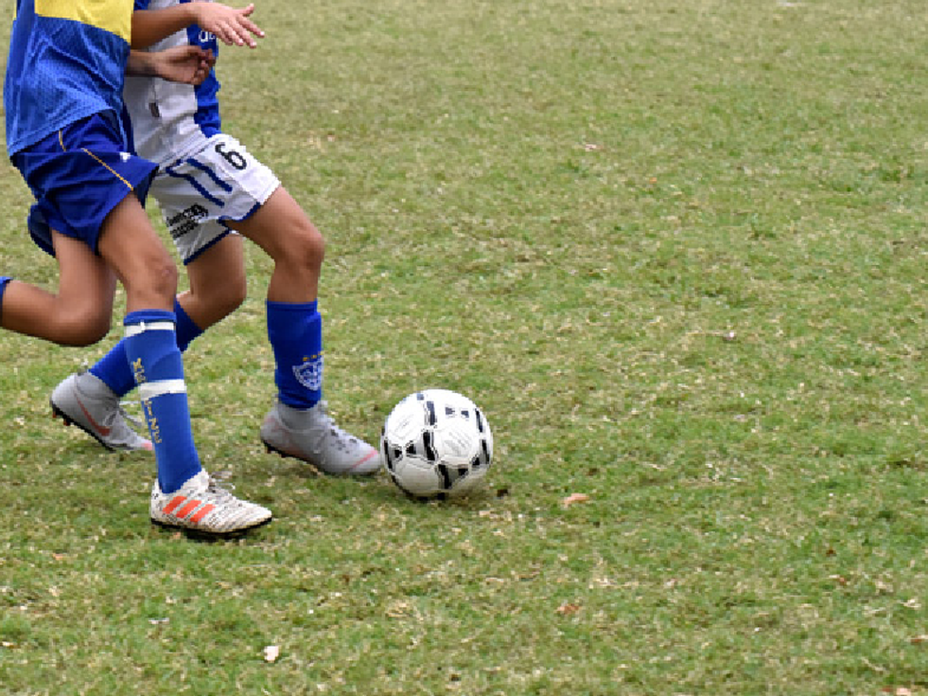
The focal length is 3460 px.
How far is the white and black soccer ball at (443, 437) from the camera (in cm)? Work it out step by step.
Edge pixels: (379, 444), (493, 444)
True size: about 24.3 cm
Size in pixels = 493 - 379 = 114 px
Depth = focal length * true size / size in pixels = 3460 * 24.3 / 114 = 737.5 cm
